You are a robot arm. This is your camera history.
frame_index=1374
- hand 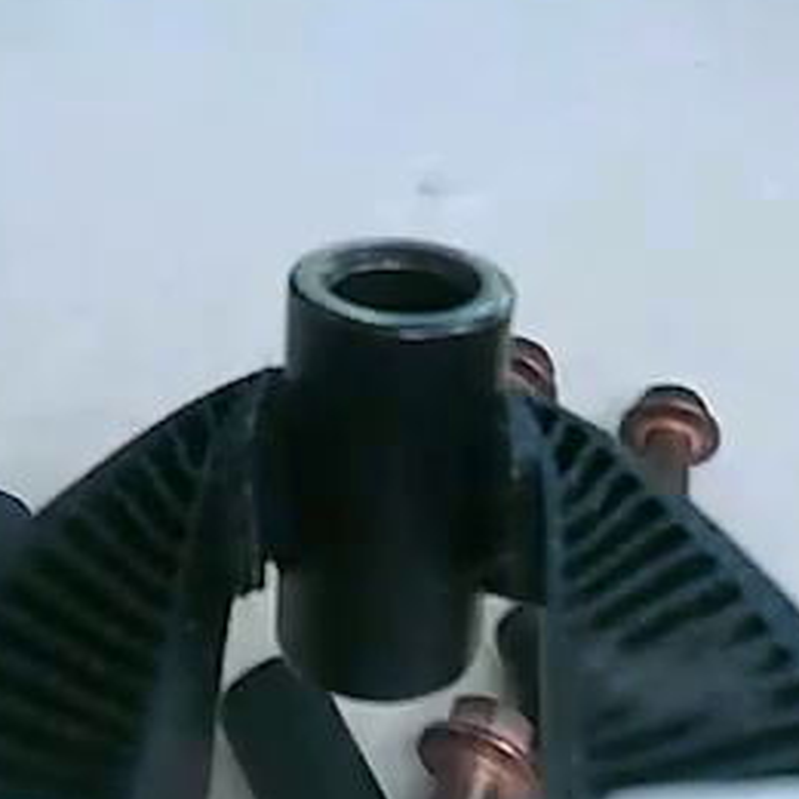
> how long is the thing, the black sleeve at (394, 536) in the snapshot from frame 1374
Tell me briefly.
Around 42 mm, longest side.
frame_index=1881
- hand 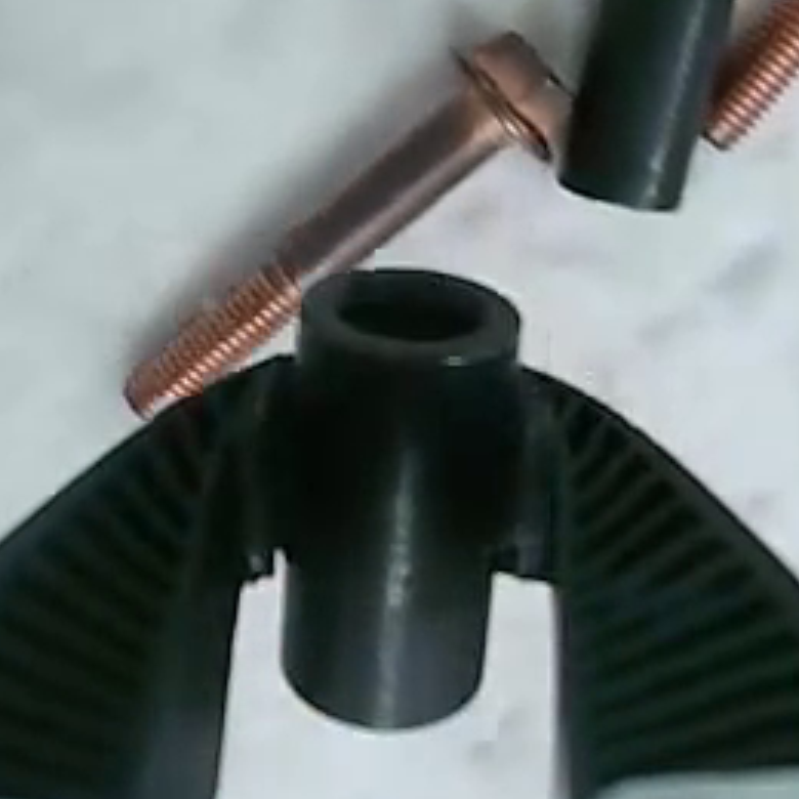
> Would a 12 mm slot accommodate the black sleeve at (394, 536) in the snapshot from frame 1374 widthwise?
No.
